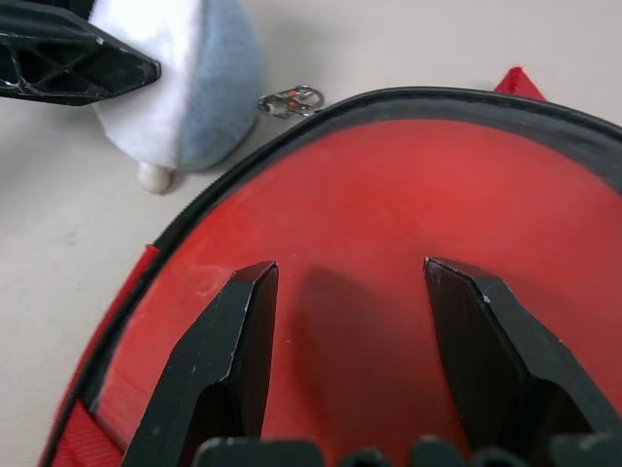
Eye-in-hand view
How far into the scene is the small metal clasp at pixel column 290, row 100, counting from the camera? (Unit: centimetres) No need to be exact. Don't use digits.
nineteen centimetres
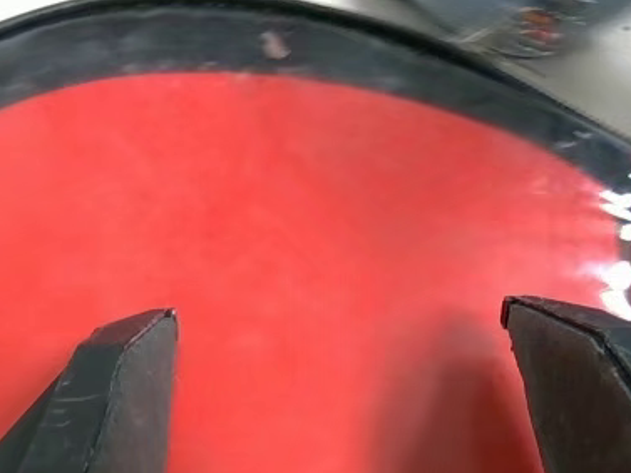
How far into the scene is pixel column 340, row 82, counting from the camera? (Unit: centimetres) No need to be exact. Don't use digits.
sixteen centimetres
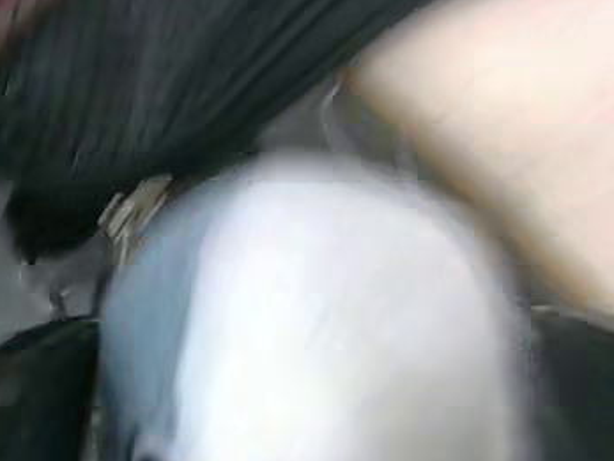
How far into the scene is pixel column 414, row 444, counting from the camera? (Unit: centimetres) No need to be exact. Don't use digits.
nine centimetres
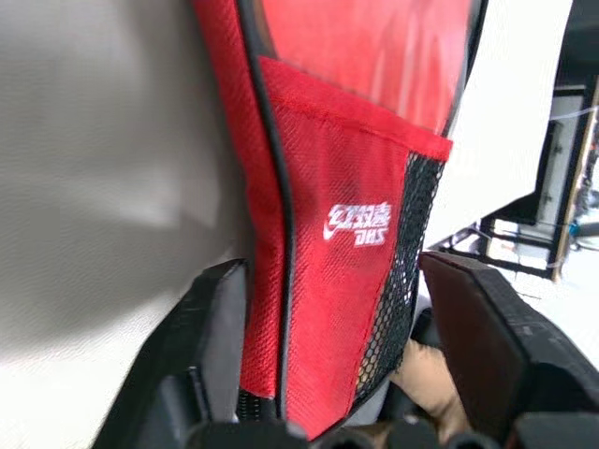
How far into the scene is the table tennis paddle at pixel column 332, row 262, counting from the camera? (Unit: centimetres) No need to be exact. Don't use digits.
thirteen centimetres
